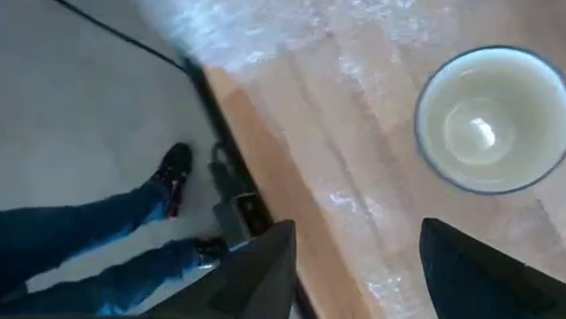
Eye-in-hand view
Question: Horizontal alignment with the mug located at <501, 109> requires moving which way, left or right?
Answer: right

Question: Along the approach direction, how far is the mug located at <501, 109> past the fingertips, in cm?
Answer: 20.6

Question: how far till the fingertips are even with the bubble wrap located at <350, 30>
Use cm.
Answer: 26.9

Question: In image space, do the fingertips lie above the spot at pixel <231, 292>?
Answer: Yep

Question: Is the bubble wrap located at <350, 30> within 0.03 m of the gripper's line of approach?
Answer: Nope

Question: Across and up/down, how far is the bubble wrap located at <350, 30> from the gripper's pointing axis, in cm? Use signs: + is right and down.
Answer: [1.0, -6.0]

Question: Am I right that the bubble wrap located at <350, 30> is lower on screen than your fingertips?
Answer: Nope

